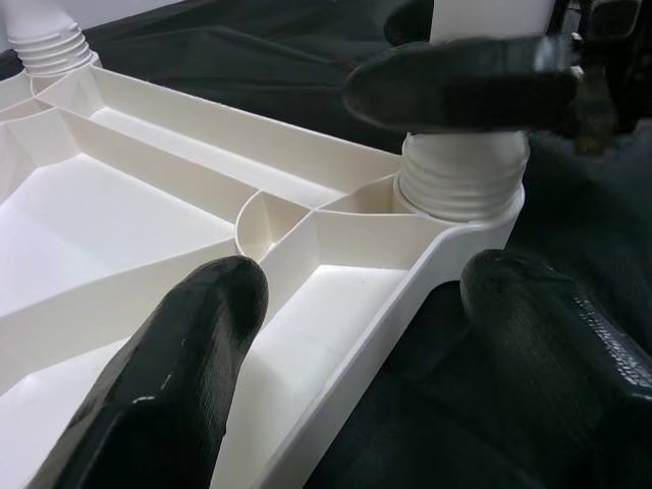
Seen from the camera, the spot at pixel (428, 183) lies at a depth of 14.6cm.
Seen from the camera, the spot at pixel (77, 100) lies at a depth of 30.0cm.
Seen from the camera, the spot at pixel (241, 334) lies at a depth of 8.6cm.
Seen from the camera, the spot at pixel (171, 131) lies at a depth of 28.2cm.
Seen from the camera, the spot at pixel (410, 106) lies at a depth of 10.8cm.
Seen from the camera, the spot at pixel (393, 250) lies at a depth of 16.4cm.
